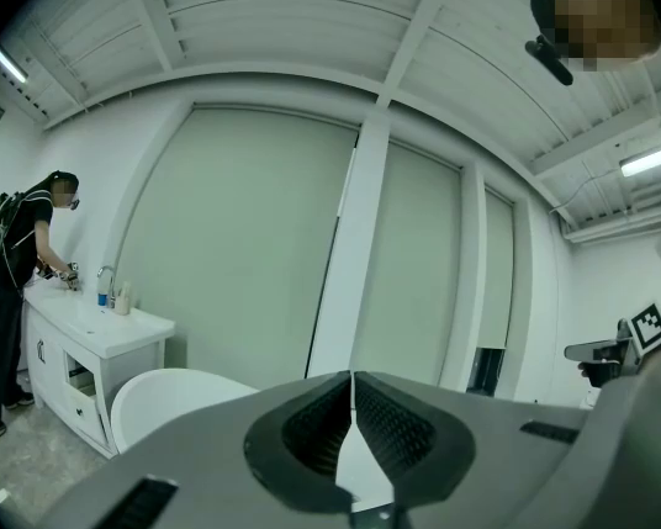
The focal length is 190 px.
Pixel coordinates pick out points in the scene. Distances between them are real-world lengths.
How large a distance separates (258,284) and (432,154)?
178.1 centimetres

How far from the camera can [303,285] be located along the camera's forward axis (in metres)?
1.12

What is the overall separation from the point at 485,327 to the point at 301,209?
1.86 meters

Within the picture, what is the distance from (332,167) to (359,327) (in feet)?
3.65

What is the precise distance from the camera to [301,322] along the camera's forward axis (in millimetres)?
1091

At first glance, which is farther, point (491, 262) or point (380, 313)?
point (491, 262)

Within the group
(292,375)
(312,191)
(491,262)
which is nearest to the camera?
(292,375)

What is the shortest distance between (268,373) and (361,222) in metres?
1.08

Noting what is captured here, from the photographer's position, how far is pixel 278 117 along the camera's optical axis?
127.3 cm

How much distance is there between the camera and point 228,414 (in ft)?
0.18

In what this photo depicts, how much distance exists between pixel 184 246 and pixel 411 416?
1410 mm

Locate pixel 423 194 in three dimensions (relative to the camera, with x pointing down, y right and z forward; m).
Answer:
(-0.579, 0.735, 1.347)

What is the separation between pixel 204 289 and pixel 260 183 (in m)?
0.76

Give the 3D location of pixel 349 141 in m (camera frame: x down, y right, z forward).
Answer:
(-0.962, 0.129, 1.313)

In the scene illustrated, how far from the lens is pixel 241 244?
111.0cm

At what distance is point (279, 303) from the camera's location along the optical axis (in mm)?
1092

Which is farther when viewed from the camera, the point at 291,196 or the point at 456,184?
the point at 456,184

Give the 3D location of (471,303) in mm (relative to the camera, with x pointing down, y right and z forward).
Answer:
(277, 1014, 1104)

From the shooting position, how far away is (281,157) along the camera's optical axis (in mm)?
1224

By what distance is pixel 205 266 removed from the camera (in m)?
1.06

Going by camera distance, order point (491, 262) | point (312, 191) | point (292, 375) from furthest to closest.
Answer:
point (491, 262) → point (312, 191) → point (292, 375)

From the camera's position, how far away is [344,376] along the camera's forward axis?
9.5 cm
